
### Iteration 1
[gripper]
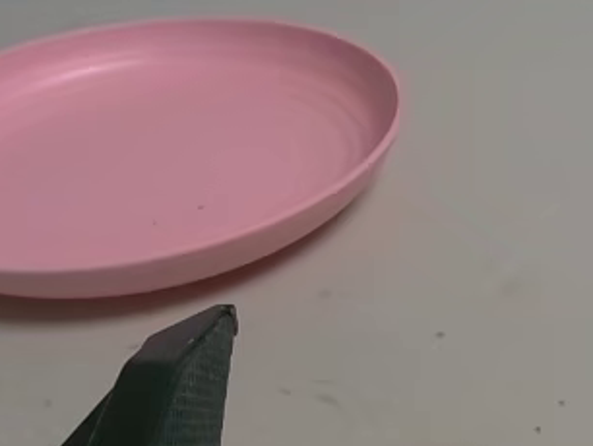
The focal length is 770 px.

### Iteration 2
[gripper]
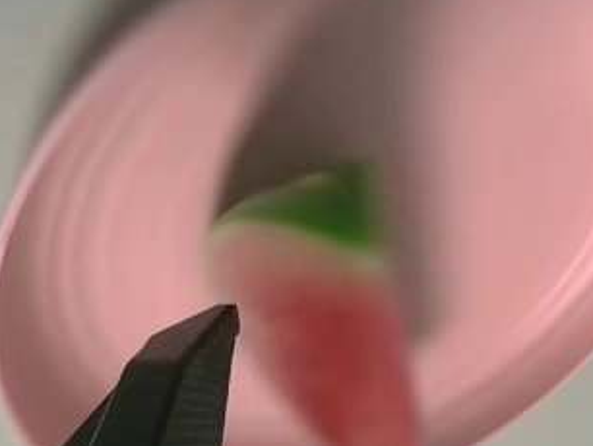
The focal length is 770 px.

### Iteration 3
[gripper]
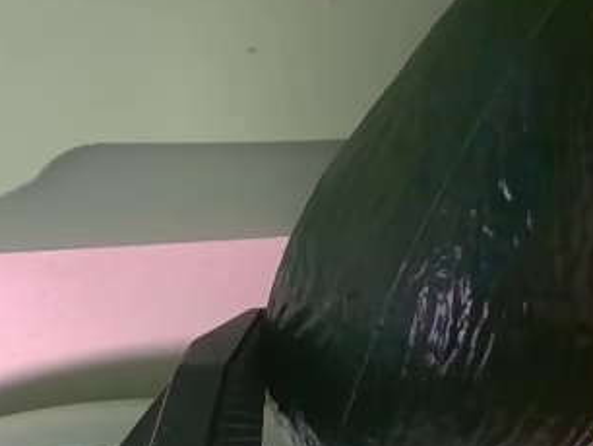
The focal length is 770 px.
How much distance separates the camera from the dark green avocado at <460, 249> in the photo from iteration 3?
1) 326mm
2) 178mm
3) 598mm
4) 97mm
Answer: 4
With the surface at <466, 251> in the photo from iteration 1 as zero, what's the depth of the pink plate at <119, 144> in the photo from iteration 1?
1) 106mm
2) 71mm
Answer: 2
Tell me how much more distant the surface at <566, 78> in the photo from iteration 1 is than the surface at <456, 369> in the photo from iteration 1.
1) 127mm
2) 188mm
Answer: 1
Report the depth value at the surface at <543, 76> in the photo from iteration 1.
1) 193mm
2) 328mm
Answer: 2
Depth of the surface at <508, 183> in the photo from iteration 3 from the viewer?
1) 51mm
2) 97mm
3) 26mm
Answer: 2
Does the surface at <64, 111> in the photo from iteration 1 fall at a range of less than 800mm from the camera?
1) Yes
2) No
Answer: 1
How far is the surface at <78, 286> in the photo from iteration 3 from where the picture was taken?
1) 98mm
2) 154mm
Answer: 2
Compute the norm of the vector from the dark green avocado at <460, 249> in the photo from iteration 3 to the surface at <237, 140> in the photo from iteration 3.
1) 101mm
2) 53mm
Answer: 2
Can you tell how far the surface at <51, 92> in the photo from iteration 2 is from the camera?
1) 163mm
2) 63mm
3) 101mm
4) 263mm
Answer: 1
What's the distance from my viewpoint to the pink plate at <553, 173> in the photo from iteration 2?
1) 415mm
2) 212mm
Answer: 2
